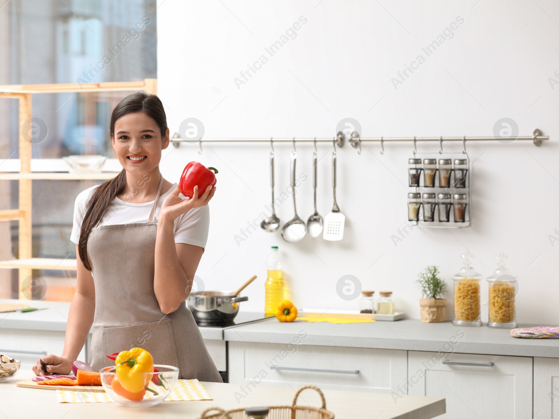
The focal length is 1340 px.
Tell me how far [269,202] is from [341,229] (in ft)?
1.29

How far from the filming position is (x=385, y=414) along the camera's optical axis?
7.73ft

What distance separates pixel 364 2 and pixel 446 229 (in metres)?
0.94

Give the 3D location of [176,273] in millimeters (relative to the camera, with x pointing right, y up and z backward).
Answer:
(-228, -141, -2972)

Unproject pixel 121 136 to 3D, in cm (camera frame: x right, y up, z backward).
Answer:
(-37, 17, -311)

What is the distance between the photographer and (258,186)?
5.44 m

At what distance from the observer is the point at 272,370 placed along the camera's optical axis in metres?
4.44

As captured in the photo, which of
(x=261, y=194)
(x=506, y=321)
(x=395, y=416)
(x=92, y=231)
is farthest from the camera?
(x=261, y=194)

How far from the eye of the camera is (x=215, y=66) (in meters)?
5.58

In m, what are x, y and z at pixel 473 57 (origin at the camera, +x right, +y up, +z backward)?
(0.71, 0.56, -4.92)

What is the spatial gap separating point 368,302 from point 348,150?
23.9 inches

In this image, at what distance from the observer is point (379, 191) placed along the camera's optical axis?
16.8ft

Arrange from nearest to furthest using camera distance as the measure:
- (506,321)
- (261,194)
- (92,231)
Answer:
(92,231) → (506,321) → (261,194)

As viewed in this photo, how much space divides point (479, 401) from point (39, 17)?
3193 millimetres

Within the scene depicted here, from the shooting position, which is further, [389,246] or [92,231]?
[389,246]

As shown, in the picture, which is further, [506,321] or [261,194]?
[261,194]

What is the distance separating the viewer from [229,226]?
5.51 meters

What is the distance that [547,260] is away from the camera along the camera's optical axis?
15.6ft

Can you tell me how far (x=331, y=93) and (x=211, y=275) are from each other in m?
0.92

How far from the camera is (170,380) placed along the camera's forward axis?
2.47 metres

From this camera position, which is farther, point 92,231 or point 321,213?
point 321,213

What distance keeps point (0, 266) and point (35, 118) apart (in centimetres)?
71

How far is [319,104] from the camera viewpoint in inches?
208
